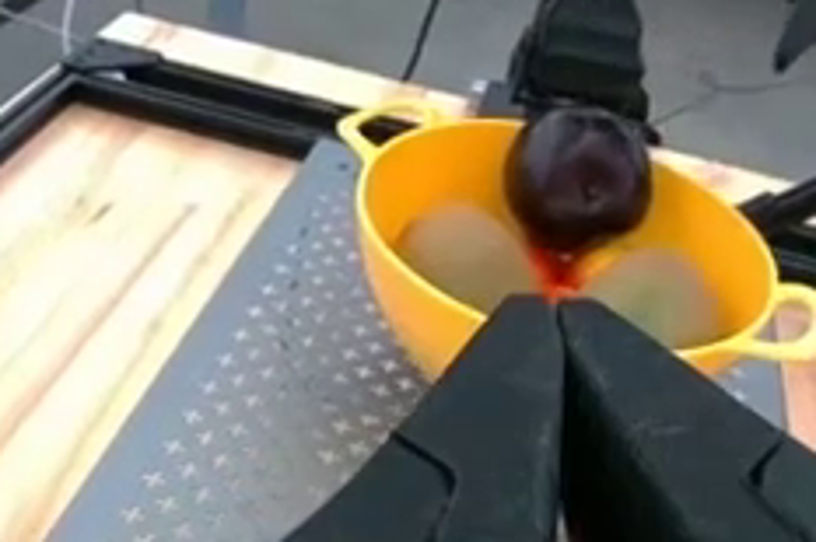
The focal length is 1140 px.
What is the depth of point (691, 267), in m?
0.41
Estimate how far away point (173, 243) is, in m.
0.73
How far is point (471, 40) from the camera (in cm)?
335.8
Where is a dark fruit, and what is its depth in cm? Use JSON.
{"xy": [576, 176], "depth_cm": 42.0}
